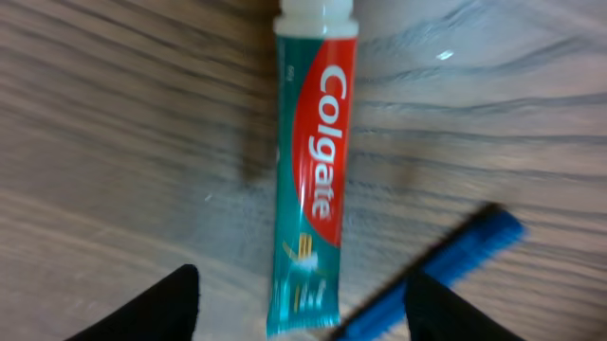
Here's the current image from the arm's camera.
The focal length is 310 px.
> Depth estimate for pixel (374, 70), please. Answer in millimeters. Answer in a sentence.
That's 96mm.
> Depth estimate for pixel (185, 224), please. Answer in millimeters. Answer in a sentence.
That's 129mm.
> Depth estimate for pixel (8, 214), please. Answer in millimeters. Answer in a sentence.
That's 135mm.
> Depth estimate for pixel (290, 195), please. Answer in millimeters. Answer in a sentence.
That's 96mm.
